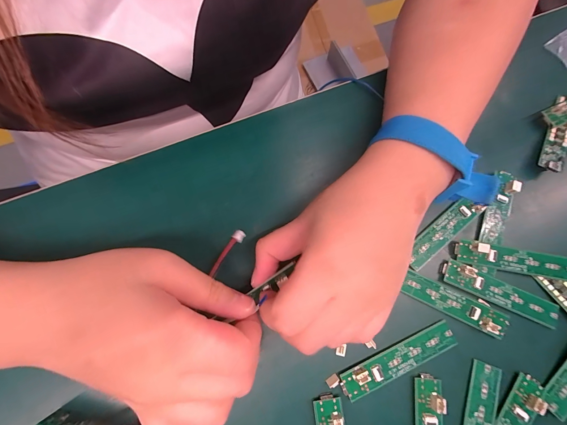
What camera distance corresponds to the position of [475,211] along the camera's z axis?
199 mm

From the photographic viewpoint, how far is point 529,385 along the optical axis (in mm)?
173

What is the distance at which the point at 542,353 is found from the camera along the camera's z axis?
0.594 ft

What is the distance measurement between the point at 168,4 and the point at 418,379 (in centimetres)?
27.0

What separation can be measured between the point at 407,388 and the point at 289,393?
0.077 m

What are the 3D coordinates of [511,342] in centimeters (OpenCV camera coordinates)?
(15.6, 8.9, 18.2)

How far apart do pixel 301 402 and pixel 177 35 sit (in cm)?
23.5

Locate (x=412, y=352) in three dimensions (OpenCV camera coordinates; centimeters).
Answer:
(8.6, 9.4, 17.5)

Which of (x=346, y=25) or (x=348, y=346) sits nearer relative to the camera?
(x=348, y=346)

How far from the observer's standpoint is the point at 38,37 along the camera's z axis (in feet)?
0.424

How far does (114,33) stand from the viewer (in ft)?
0.476

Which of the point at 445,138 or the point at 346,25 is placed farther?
the point at 346,25

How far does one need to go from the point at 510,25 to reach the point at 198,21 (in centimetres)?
20.6

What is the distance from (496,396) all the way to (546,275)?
0.299 feet

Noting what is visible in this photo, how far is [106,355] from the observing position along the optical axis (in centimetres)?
10.9

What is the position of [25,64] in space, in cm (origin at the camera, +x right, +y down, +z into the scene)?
(-13.1, -7.5, 13.0)

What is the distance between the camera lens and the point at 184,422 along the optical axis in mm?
127

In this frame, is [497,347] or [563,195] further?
[563,195]

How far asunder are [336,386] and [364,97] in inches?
8.58

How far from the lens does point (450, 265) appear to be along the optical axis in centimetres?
19.1

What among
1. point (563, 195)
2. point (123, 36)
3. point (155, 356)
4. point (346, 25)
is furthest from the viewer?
point (346, 25)

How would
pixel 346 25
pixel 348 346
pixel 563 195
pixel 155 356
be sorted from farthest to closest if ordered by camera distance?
pixel 346 25 → pixel 563 195 → pixel 348 346 → pixel 155 356

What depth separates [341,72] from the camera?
641 millimetres
